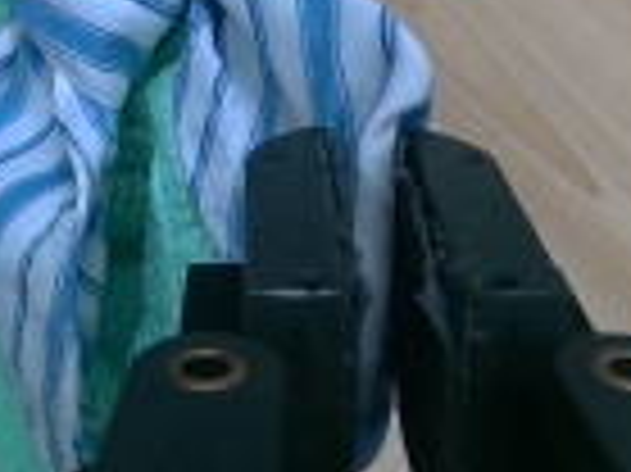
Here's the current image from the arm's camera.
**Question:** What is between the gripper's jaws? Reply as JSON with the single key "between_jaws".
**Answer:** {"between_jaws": "striped cloth"}

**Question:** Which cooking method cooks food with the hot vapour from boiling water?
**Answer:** Steaming

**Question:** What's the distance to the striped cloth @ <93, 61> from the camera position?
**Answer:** 9.7 cm

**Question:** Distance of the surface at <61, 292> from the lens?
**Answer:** 9.5 cm

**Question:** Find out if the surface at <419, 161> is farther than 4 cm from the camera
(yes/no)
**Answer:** Yes

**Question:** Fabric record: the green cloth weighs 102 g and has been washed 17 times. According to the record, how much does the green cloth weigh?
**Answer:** The green cloth weighs 102 g.

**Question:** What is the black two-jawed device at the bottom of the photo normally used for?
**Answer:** It is used to grasp and hold objects.

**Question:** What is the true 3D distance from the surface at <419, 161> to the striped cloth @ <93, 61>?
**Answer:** 3.5 cm

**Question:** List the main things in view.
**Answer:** Black gripper jaws, blue-and-white striped cloth, green cloth, wood-look surface

